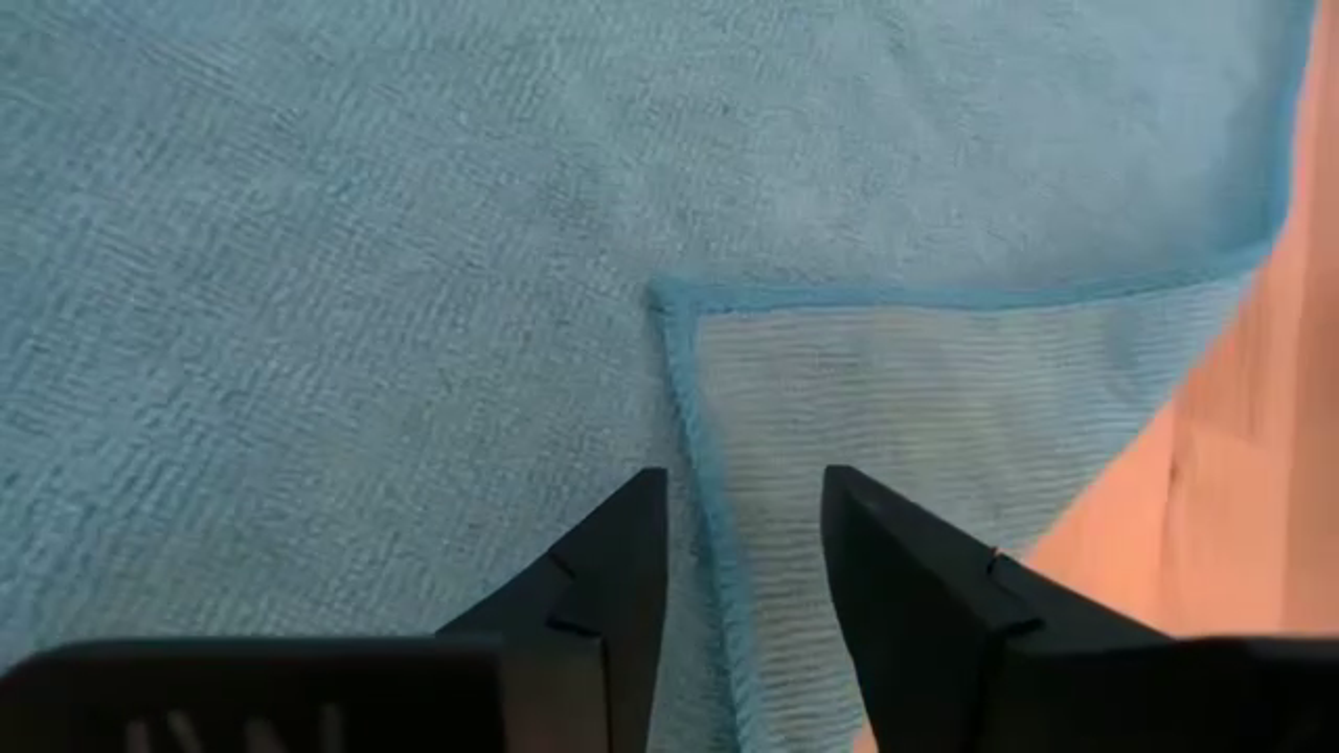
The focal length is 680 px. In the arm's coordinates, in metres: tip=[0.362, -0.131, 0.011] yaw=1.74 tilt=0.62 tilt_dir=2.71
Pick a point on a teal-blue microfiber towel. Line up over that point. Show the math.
Teal-blue microfiber towel: at (356, 199)
Where the gripper would land: (707, 500)
Gap right in the image ≈ -0.060 m
Gap up in the image ≈ 0.047 m
Image right, in the arm's axes = (cos(yaw), sin(yaw)) = (cos(1.74), sin(1.74)) = (-0.168, 0.986)
Image up, in the arm's axes = (-sin(yaw), cos(yaw)) = (-0.986, -0.168)
Move = gap right × image right + gap up × image up = -0.060 × (-0.168, 0.986) + 0.047 × (-0.986, -0.168) = (-0.036, -0.067) m
Goal = tip + move = (0.362, -0.131) + (-0.036, -0.067) = (0.326, -0.198) m
Distance to move = √((-0.036)² + (-0.067)²) = 0.076 m
Already lined up (within 0.02 m)? 0.076 ≥ 0.02, so no
